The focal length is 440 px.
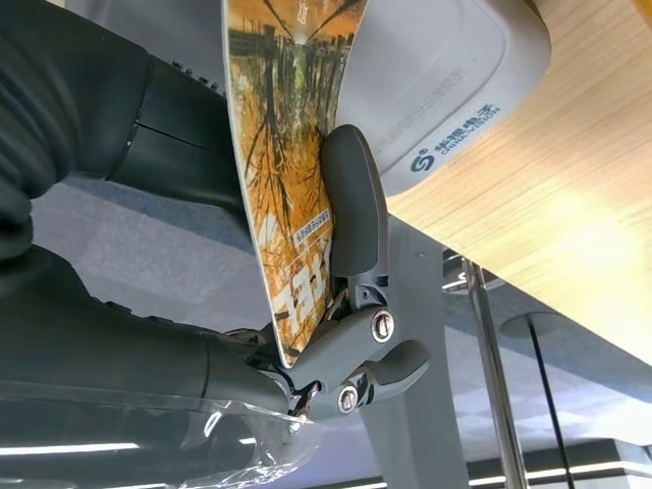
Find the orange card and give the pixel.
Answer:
[291,173]

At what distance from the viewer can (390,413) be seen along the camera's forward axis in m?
1.122

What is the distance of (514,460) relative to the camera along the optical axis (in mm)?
1277

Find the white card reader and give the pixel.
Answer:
(436,82)

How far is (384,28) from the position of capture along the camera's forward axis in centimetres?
10.7

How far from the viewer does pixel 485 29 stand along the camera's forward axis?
0.358 feet

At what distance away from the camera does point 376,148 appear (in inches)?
5.39
